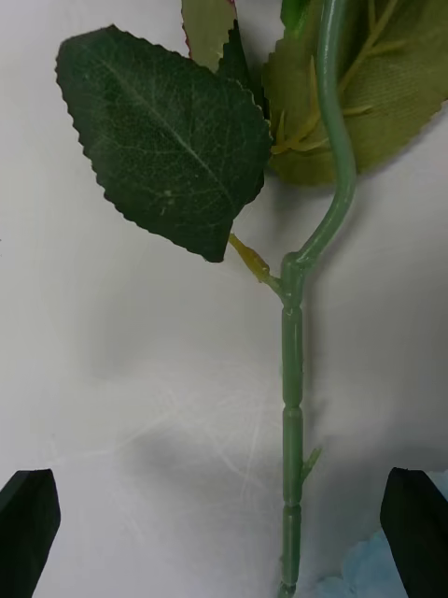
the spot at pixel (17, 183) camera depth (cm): 12
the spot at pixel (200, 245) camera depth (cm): 8
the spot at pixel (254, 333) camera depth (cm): 12
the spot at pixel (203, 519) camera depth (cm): 14
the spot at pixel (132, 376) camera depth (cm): 13
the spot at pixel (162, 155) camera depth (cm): 7
